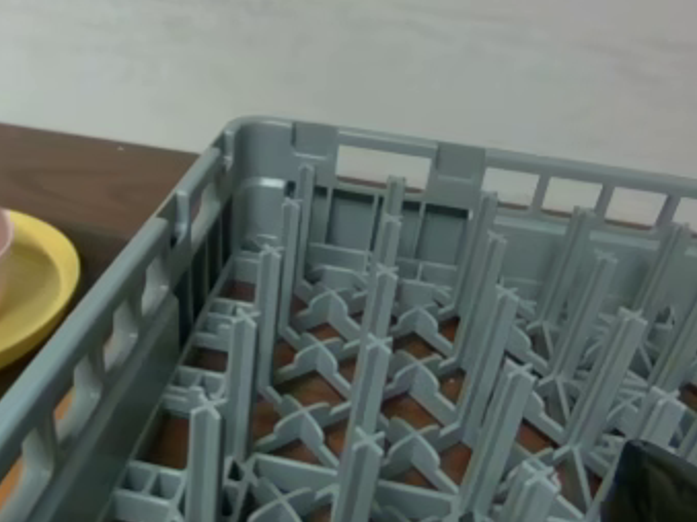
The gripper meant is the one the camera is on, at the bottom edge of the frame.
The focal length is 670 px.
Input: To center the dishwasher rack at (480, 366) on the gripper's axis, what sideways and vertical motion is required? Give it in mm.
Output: right: 99mm; down: 105mm
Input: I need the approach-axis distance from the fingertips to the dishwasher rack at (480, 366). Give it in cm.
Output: 19.3cm
